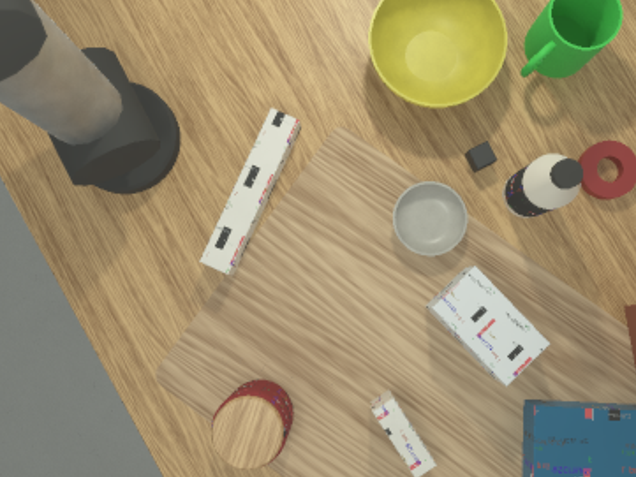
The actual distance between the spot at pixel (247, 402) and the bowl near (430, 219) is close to 0.317 m.
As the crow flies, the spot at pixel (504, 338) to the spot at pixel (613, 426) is 0.163 m.
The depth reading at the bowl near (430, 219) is 0.916 m.
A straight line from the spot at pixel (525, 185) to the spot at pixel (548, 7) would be 0.203 m long.
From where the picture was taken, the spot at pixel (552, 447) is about 0.846 m away.
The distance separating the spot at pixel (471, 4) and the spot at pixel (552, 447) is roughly 0.530 m.
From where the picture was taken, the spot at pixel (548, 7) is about 0.822 m away.
